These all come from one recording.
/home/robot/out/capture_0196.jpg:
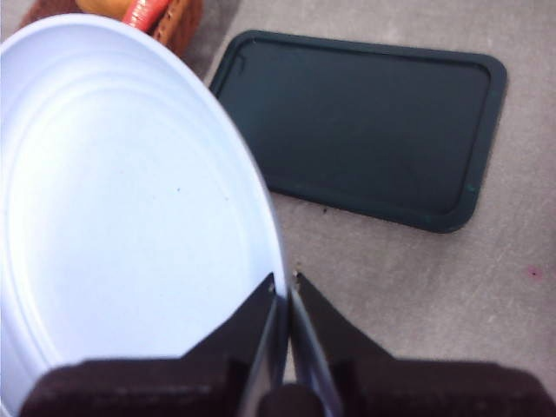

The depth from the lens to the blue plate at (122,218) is 171 mm.
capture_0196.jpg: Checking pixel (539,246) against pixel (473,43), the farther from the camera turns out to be pixel (473,43).
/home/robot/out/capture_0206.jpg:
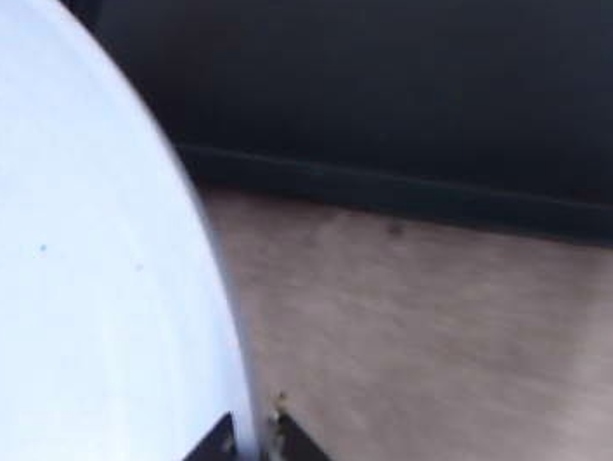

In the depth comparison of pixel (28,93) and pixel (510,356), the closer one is pixel (28,93).
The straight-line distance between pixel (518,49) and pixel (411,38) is 34 mm.
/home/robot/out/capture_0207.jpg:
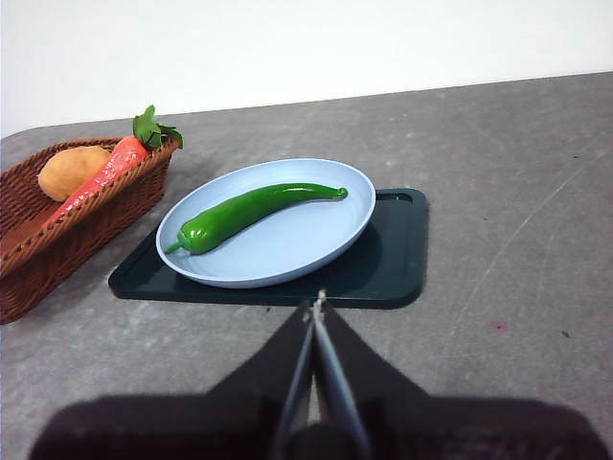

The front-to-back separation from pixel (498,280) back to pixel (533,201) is 74 mm.
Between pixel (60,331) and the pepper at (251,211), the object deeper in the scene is the pepper at (251,211).
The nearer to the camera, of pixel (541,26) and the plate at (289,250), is the plate at (289,250).
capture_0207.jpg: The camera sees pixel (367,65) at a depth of 700 mm.
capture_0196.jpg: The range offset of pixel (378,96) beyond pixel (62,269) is 168 mm.
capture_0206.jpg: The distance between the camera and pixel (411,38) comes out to 263 mm.
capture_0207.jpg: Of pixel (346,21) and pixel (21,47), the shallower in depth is pixel (346,21).
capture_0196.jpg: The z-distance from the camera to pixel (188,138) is 147 mm.
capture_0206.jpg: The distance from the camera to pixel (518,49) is 250 mm.
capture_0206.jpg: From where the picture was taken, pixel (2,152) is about 151 mm away.
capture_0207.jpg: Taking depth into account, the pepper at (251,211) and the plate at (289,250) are 63 mm apart.
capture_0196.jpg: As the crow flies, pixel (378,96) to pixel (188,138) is 252 mm.
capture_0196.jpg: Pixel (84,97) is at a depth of 165 mm.
